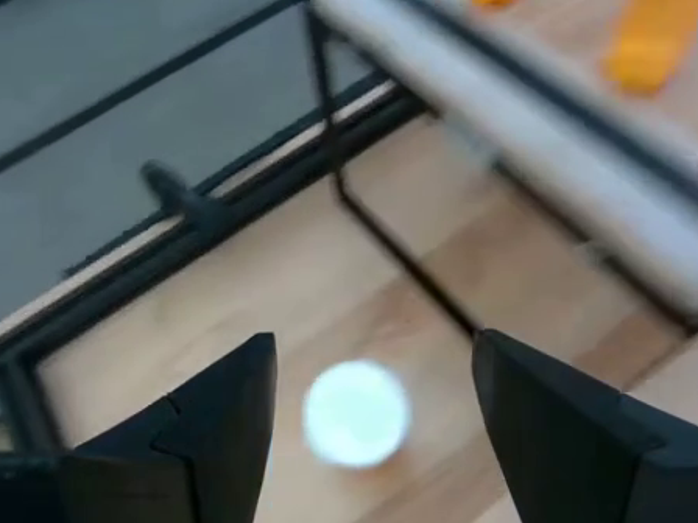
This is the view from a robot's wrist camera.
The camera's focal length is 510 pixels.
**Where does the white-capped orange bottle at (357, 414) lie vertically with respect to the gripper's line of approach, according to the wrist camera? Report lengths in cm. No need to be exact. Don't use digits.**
Eight centimetres down.

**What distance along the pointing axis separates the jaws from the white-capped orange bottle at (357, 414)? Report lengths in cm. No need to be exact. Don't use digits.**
Nine centimetres.

